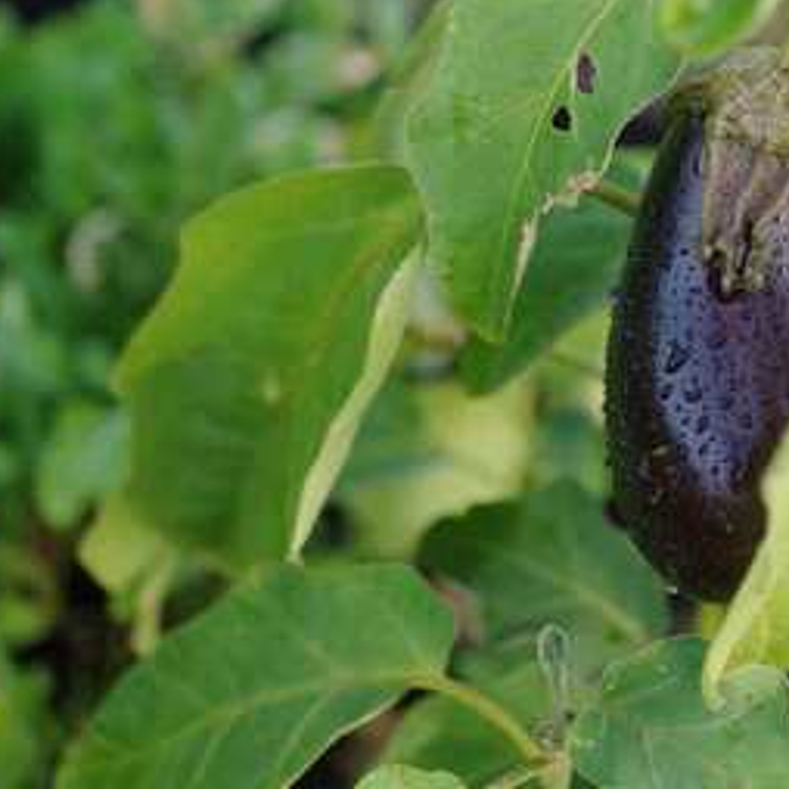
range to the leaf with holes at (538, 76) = 0.90 m.
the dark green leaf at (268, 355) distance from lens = 1.07 m.
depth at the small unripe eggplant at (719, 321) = 0.88 m.
